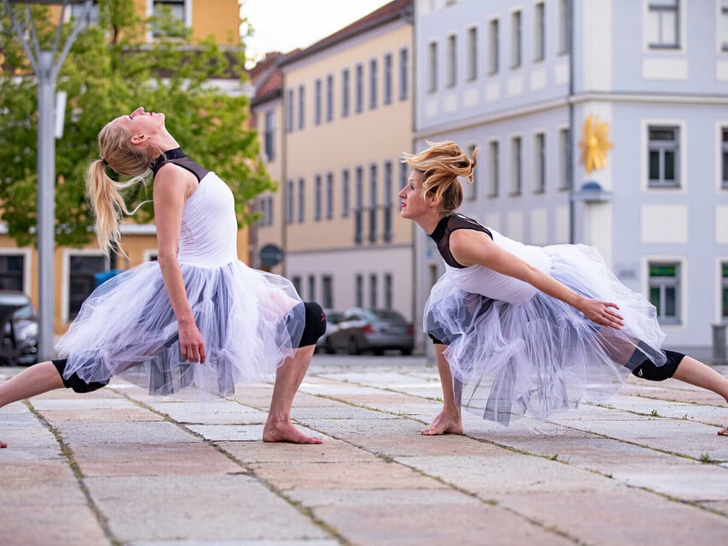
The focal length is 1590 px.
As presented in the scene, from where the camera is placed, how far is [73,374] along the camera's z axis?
7.89 m

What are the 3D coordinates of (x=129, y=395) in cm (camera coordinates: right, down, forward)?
(-182, 95, 1235)

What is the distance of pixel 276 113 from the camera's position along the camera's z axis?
229 ft

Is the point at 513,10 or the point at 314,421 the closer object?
the point at 314,421

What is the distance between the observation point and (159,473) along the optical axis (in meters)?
6.81

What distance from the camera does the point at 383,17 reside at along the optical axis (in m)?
55.8

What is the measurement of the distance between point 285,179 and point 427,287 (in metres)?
18.1

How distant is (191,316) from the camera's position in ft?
25.6

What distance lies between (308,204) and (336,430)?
56.9m

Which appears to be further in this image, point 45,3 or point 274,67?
point 274,67

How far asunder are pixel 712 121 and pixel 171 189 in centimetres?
3602

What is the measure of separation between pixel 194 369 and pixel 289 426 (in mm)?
589

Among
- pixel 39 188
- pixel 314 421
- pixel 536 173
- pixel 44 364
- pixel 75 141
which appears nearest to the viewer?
pixel 44 364

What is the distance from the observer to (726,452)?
7.86m

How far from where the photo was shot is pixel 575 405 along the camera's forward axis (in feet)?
28.0

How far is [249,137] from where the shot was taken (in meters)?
34.2

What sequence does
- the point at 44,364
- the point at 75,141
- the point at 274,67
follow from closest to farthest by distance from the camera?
the point at 44,364 < the point at 75,141 < the point at 274,67

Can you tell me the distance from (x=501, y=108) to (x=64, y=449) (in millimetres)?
39609

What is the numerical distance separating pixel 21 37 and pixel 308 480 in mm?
18622

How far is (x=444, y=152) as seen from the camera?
8431 millimetres

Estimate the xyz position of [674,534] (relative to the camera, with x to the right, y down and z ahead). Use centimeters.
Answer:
(103, 87, 530)

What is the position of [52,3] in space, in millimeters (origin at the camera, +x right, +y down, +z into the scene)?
(-4964, -4299, 25359)

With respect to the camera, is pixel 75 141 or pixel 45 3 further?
pixel 75 141
